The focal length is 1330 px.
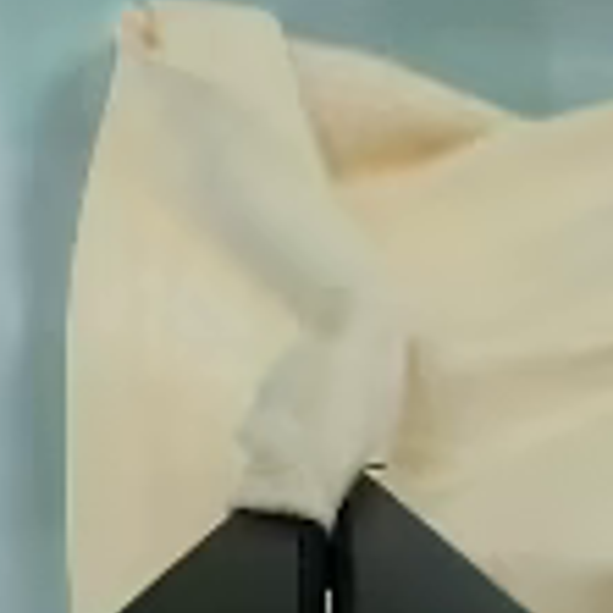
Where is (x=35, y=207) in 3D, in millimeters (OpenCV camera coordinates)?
(-52, -19, 258)

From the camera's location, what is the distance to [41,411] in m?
0.26

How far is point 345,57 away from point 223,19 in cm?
2.5

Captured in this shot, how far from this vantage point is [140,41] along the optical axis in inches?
10.17

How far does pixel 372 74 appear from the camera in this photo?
0.874ft

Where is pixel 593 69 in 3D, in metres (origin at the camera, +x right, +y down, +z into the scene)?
(0.063, -0.053, 0.292)

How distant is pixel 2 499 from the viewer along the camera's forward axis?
25.5 centimetres

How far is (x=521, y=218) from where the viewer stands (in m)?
0.26

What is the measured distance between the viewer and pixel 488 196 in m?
0.27

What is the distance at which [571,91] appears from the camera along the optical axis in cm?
29.0

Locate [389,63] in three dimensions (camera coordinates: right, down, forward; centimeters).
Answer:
(1.7, -5.1, 27.7)

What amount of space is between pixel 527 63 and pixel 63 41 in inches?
3.91

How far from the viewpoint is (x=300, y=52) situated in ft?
0.87

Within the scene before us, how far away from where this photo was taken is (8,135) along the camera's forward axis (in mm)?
257
